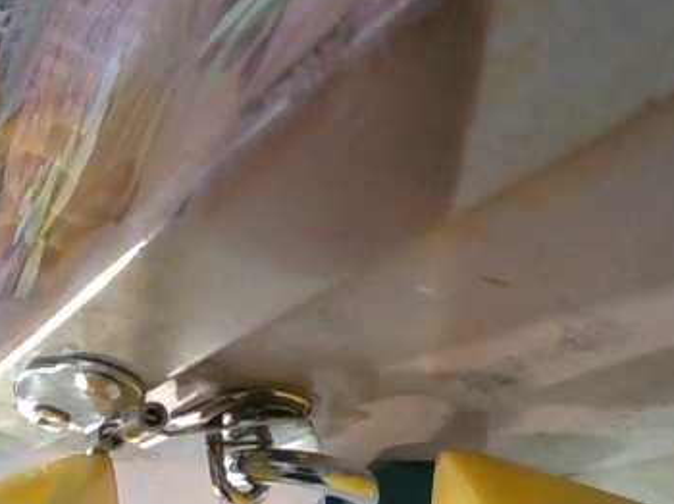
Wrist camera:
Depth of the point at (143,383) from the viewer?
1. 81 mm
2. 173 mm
1
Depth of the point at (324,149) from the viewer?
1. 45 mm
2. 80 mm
1
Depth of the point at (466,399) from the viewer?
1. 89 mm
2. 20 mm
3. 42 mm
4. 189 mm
1
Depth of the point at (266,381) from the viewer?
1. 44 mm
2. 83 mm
2
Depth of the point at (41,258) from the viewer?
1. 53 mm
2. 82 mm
2
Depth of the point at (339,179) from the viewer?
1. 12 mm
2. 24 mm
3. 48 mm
3
